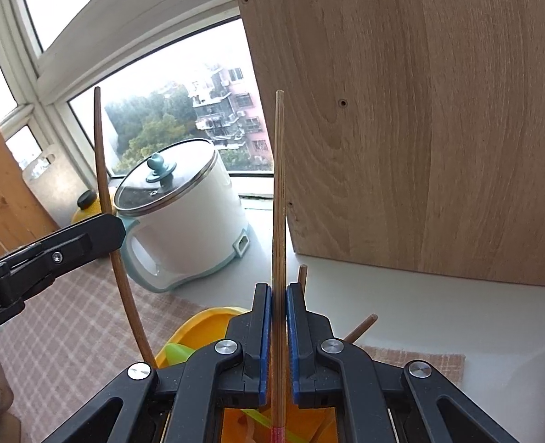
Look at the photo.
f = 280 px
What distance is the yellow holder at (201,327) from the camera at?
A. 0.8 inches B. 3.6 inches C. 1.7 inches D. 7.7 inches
D
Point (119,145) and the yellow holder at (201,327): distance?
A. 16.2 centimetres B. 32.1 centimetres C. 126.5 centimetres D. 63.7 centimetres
D
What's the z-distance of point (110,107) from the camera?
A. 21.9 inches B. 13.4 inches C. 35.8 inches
A
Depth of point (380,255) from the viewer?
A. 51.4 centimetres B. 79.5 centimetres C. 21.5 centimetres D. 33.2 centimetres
D
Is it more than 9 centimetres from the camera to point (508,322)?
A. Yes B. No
A
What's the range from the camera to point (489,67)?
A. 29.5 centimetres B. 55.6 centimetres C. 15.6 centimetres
C
